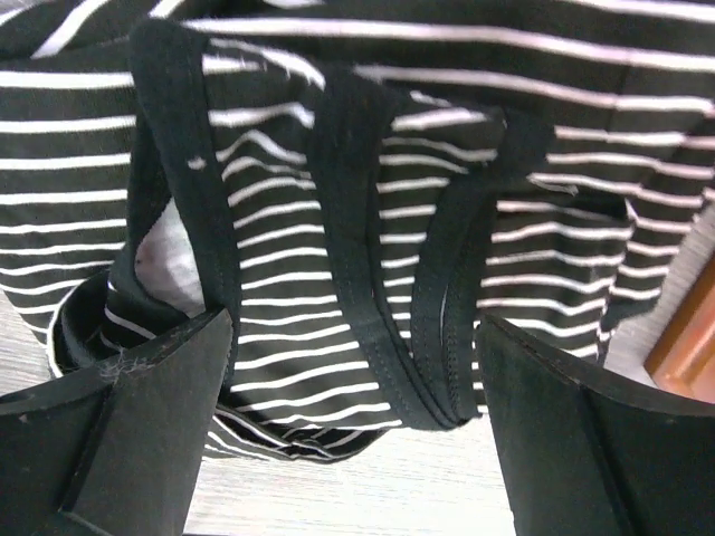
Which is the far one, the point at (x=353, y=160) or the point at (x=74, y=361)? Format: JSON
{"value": "point at (x=74, y=361)"}
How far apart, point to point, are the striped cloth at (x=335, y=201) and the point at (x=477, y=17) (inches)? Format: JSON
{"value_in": 2.0}
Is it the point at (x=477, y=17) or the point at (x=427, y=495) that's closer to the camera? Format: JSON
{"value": "point at (x=477, y=17)"}
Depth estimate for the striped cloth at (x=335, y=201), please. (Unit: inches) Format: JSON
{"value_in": 4.2}
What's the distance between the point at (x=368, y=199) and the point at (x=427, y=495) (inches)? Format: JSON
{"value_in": 10.3}
